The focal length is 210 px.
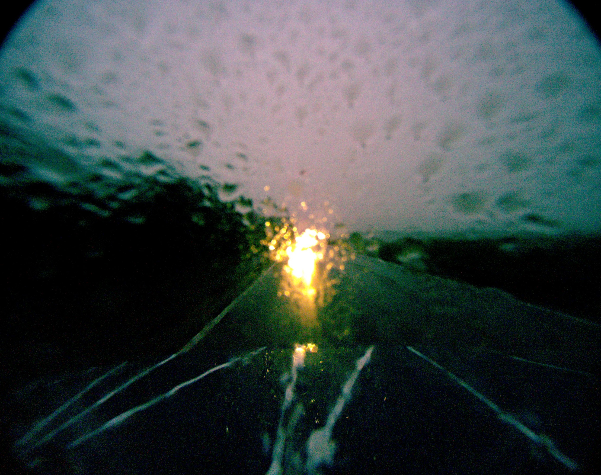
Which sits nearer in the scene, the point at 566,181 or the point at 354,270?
the point at 566,181

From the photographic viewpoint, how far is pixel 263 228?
131 ft

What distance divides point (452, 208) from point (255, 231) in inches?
1248

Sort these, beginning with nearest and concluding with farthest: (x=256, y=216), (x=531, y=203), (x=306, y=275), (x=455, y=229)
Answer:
(x=531, y=203) → (x=455, y=229) → (x=306, y=275) → (x=256, y=216)

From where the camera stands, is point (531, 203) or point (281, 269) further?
point (281, 269)

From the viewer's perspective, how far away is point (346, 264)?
41.5 feet

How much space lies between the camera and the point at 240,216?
28.4 m

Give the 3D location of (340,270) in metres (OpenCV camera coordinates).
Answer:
(1.93, 1.51, 10.41)

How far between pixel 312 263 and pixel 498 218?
1174 centimetres

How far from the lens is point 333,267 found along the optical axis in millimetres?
11527

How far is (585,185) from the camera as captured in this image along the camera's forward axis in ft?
4.79

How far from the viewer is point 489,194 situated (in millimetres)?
1806

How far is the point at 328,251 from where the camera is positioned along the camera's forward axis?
24.2 metres

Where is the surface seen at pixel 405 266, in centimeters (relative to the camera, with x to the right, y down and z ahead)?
(601, 154, 1225)

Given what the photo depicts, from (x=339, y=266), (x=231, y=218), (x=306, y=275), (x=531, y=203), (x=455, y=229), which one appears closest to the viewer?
(x=531, y=203)

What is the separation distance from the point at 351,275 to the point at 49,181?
12893mm

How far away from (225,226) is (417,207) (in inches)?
816

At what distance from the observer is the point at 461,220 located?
227 centimetres

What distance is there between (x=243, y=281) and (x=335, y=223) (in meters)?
7.52

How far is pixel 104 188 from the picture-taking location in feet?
29.5

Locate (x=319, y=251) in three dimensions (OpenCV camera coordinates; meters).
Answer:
(1.98, 1.33, 23.79)

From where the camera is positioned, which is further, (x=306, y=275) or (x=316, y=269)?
(x=316, y=269)

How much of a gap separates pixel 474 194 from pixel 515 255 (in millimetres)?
31695
